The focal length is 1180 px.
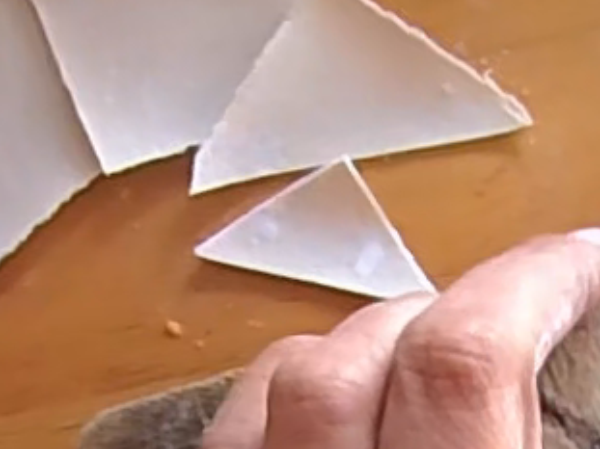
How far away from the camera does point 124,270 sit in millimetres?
220

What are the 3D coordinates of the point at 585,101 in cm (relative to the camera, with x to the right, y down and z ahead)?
(5.4, -2.3, 22.8)

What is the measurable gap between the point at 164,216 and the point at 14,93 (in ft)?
0.12

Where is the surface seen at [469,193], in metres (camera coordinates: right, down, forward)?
(0.032, -0.006, 0.223)

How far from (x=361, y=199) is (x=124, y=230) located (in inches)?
1.77

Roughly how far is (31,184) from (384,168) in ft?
0.22

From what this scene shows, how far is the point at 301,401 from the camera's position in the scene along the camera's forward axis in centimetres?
16.7

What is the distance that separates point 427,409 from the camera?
163mm

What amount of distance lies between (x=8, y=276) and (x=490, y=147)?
9.4 centimetres

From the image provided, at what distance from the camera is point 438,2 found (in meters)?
0.23

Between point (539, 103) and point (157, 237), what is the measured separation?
0.08 metres

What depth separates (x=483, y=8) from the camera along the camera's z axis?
9.08 inches

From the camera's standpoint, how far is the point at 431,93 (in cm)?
22.5

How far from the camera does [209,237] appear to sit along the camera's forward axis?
0.722 feet

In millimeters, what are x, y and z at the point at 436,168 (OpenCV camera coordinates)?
(26, -10, 224)

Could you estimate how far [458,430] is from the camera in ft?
0.53

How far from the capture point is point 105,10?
0.23 m
